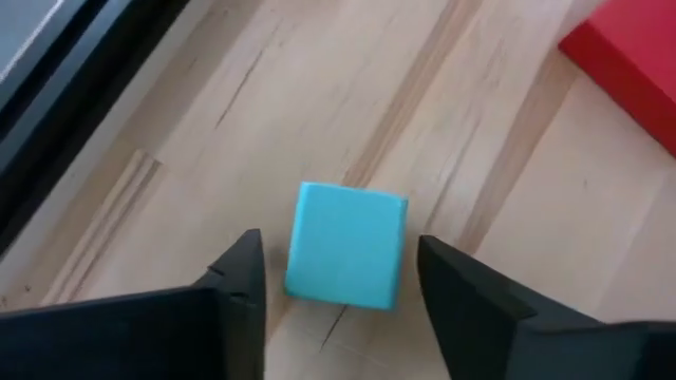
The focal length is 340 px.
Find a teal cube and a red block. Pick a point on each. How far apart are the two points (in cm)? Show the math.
Teal cube: pixel (345, 248), depth ≈ 8.8 cm
Red block: pixel (620, 45), depth ≈ 10.8 cm
Difference in the image plane ≈ 10.8 cm
Depth difference = 10.8 − 8.8 = 2.0 cm
Distance = √(difference in the image plane² + depth difference²) = √(10.8² + 2.0²) = 11.0 cm
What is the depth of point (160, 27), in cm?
12.5
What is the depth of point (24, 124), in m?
0.11
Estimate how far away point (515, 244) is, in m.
0.11
